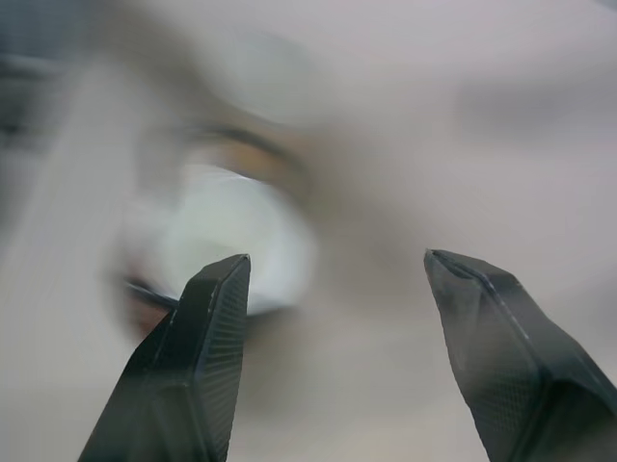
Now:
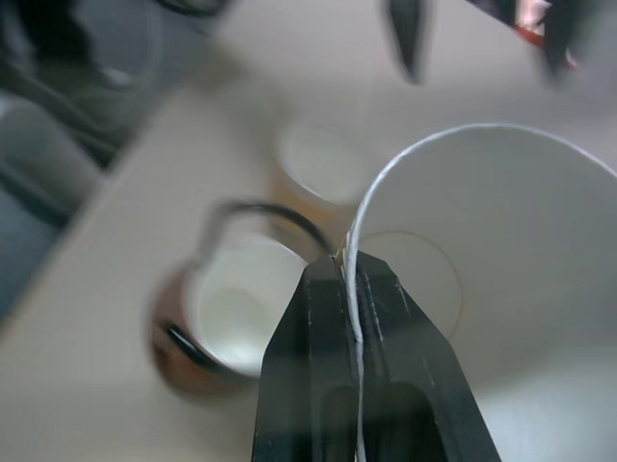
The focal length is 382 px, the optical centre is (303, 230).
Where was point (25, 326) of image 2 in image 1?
out of view
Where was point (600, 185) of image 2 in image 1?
moved
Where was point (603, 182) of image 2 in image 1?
moved
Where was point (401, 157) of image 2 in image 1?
moved
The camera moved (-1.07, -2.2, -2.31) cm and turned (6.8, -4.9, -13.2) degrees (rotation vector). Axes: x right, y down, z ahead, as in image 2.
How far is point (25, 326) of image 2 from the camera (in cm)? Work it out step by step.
Same point in image 1: out of view, so can't triangulate
Depth ~ 25.0 cm
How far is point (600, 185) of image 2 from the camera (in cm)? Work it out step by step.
Same point in image 1: it moved, so can't triangulate
Depth ~ 9.2 cm
